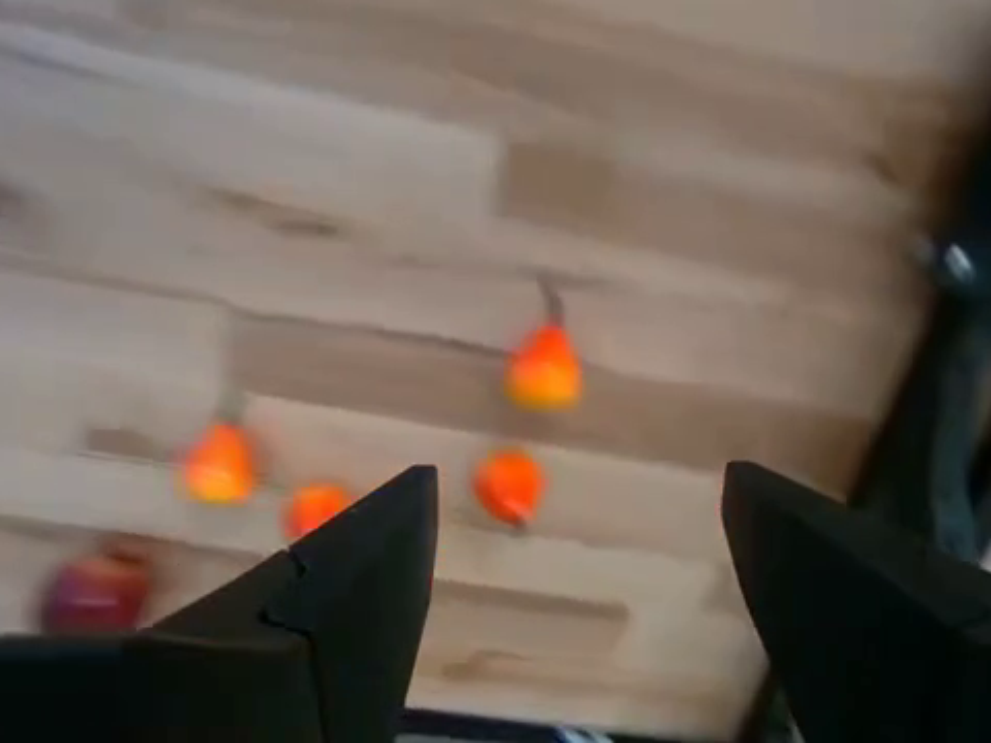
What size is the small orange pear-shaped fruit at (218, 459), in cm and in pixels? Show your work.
Real size ≈ 3.6 cm
Edges: (218, 422), (218, 502)
Apparent size = 502 - 422 = 80 px
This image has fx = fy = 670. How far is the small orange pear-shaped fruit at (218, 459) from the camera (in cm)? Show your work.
Distance = focal length × real size / apparent size = 670 × 3.6 / 80 = 30.1 cm
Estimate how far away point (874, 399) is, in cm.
31.9
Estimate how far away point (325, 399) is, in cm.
30.5
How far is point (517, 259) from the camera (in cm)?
28.4
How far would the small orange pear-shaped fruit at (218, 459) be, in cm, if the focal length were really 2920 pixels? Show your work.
Distance = focal length × real size / apparent size = 2920 × 3.6 / 80 = 131.4 cm
